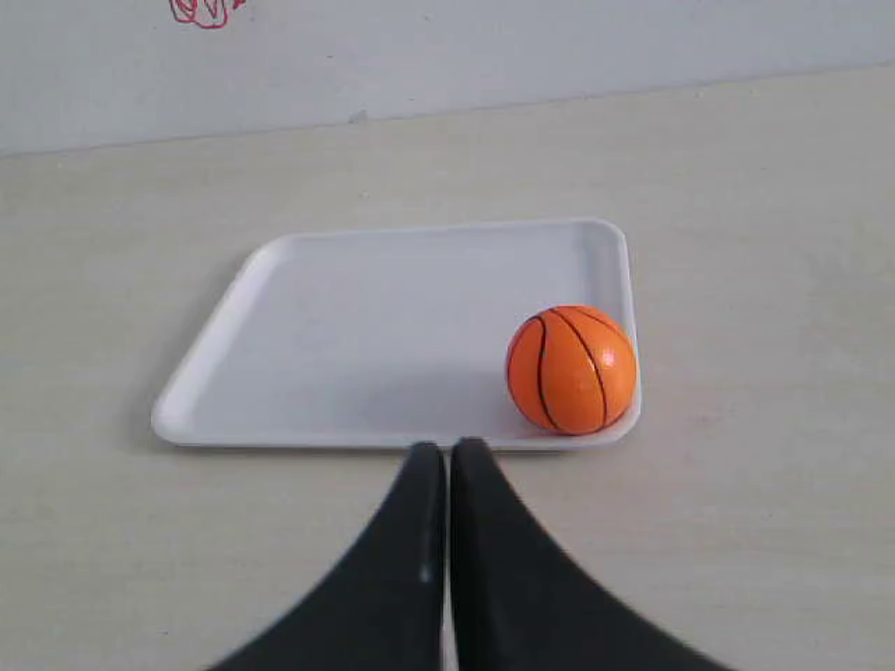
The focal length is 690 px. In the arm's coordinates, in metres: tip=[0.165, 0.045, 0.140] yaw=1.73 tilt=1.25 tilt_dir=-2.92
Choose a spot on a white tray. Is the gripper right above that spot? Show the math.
White tray: at (364, 336)
Where the gripper would land: below the picture
Error right in the picture: about -0.077 m
Error up in the picture: about 0.244 m
Picture right, in the arm's axes = (cos(yaw), sin(yaw)) = (cos(1.73), sin(1.73)) = (-0.159, 0.987)
Picture up, in the arm's axes = (-sin(yaw), cos(yaw)) = (-0.987, -0.159)
Move = error right * picture right + error up * picture up = -0.077 * (-0.159, 0.987) + 0.244 * (-0.987, -0.159) = (-0.229, -0.115) m
Target = tip + move = (0.165, 0.045) + (-0.229, -0.115) = (-0.064, -0.070) m
Length of the move = sqrt((-0.229)^2 + (-0.115)^2) = 0.256 m
Lined up (within 0.02 m)? 0.256 >= 0.02, so no
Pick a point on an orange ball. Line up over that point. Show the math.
Orange ball: at (574, 369)
Where the gripper would land: below the picture
Error right in the picture: about 0.037 m
Error up in the picture: about 0.142 m
Picture right, in the arm's axes = (cos(yaw), sin(yaw)) = (cos(1.73), sin(1.73)) = (-0.159, 0.987)
Picture up, in the arm's axes = (-sin(yaw), cos(yaw)) = (-0.987, -0.159)
Move = error right * picture right + error up * picture up = 0.037 * (-0.159, 0.987) + 0.142 * (-0.987, -0.159) = (-0.146, 0.014) m
Target = tip + move = (0.165, 0.045) + (-0.146, 0.014) = (0.019, 0.059) m
Length of the move = sqrt((-0.146)^2 + 0.014^2) = 0.147 m
Lined up already (within 0.02 m)? 0.147 >= 0.02, so no
